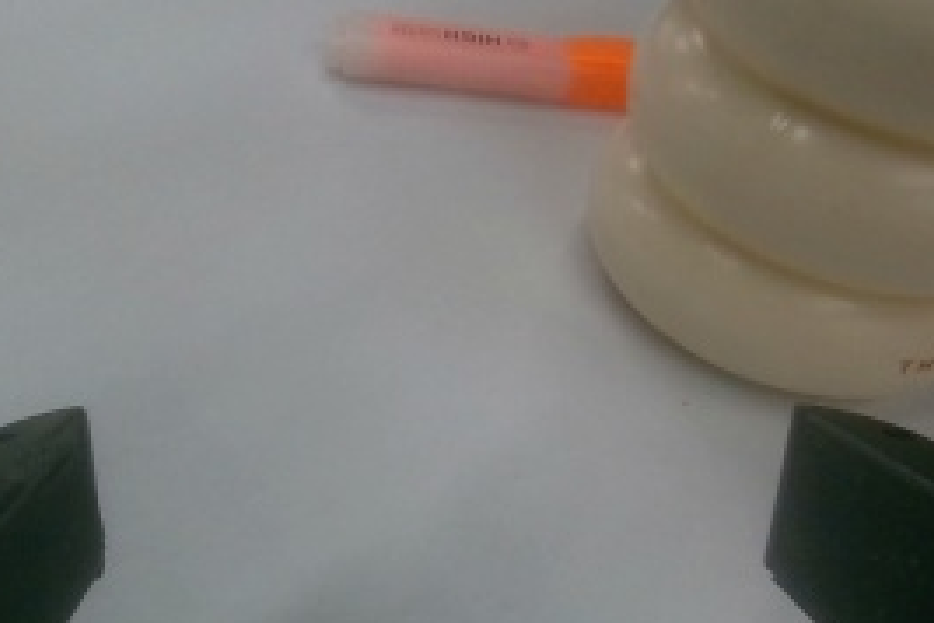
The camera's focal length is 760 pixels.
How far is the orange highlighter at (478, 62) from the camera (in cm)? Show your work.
True size ≈ 2.1 cm
Edges: (476, 94), (481, 31)
Size in the image = √((481 − 476)² + (94 − 31)²) = 63 px
Distance from the camera = focal length × true size / size in the image = 760 × 2.1 / 63 = 25.3 cm
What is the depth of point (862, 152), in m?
0.134
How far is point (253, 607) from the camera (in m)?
0.142
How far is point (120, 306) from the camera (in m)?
0.186
